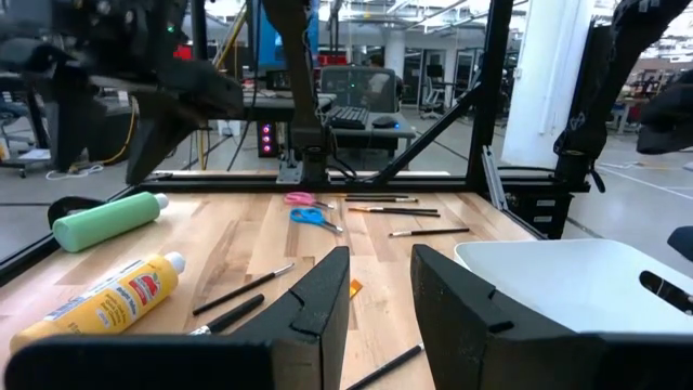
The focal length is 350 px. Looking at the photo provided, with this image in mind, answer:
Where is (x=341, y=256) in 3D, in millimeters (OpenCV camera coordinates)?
(-2, 16, 97)

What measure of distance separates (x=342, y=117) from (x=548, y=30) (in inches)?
112.23

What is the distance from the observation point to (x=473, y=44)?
13.700ft

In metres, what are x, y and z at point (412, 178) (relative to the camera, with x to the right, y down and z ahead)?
(0.143, -0.046, 0.804)

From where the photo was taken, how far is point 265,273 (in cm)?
44.2

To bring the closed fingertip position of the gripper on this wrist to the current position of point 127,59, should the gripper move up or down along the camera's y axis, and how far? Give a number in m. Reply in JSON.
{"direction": "up", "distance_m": 0.124}

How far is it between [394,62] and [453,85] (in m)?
0.76

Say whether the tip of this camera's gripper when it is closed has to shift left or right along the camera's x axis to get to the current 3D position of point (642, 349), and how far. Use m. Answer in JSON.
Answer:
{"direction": "right", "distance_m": 0.020}

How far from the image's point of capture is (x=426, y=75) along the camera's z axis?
14.215ft

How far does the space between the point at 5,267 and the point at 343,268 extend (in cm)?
52.2

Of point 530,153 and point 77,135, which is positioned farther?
point 530,153

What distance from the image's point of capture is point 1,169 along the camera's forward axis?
357.7 centimetres

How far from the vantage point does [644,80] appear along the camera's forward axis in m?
4.34

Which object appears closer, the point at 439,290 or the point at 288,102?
the point at 439,290

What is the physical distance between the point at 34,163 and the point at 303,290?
4672 millimetres

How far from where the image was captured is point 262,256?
48.4cm

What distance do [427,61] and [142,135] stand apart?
447.9cm

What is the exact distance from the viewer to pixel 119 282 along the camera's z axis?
12.97 inches

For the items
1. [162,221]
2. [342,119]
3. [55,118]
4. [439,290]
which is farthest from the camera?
[342,119]

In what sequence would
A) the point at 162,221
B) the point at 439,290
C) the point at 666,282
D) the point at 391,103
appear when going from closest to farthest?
the point at 439,290, the point at 666,282, the point at 162,221, the point at 391,103

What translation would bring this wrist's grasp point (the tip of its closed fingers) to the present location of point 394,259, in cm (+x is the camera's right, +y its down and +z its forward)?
(5.2, 6.5, 37.5)

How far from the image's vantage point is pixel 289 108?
1170 millimetres

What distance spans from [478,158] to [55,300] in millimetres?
734

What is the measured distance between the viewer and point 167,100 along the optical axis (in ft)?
0.86

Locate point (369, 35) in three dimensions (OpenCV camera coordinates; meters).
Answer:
(0.237, -1.903, 4.077)

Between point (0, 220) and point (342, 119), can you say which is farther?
point (0, 220)

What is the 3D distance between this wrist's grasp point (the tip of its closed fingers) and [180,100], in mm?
232
